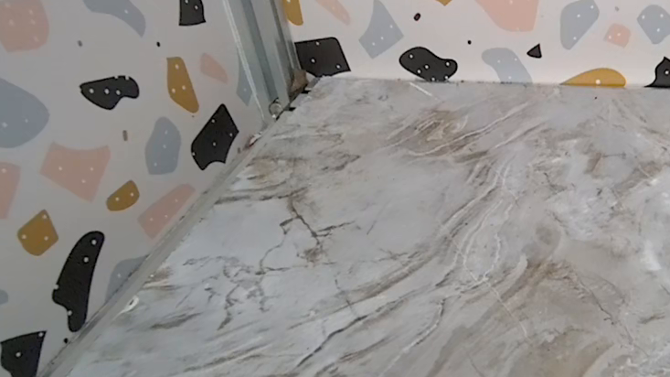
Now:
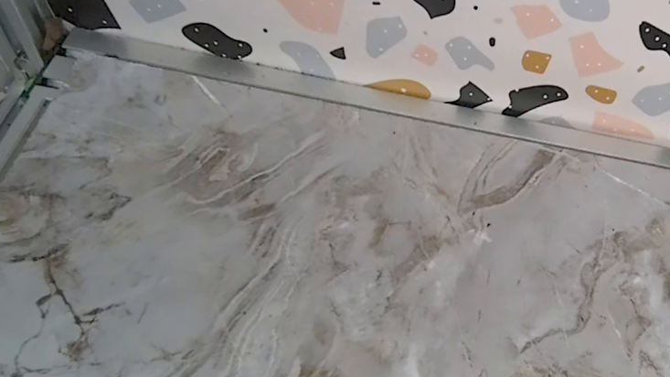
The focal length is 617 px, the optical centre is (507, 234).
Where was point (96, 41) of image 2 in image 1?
[331, 81]
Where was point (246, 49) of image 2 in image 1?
[452, 68]
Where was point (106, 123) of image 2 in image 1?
[340, 115]
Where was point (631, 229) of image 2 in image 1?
out of view
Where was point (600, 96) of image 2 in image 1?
out of view
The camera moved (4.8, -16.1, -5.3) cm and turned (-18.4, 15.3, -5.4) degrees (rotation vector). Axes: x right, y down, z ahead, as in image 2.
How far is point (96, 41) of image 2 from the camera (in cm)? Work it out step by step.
Same point in image 1: (331, 81)
Lens distortion: small, but non-square pixels can throw off triangulation
Depth ~ 46.2 cm
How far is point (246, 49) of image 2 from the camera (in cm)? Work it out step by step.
Same point in image 1: (452, 68)
Lens distortion: small, but non-square pixels can throw off triangulation
Depth ~ 47.8 cm
